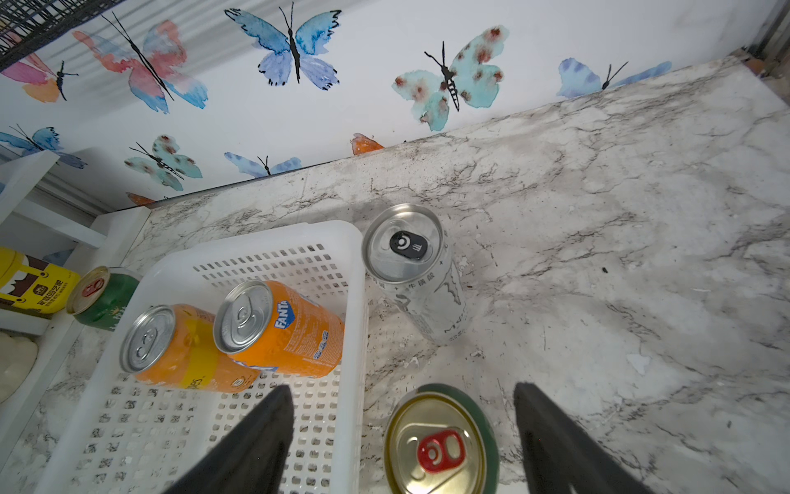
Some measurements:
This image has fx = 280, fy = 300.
In a left-right mirrored copy of the photo, which side of the orange can at (278, 332) is the silver can at (407, 249) on, right or left? left
To make the silver can at (407, 249)'s bounding box enclose the orange can at (278, 332) as well, do you extend it on the left or right side? left
In the camera's view, which way, left or right, should the gold-topped green can at (97, 302) be pushed to move it toward the gripper? right
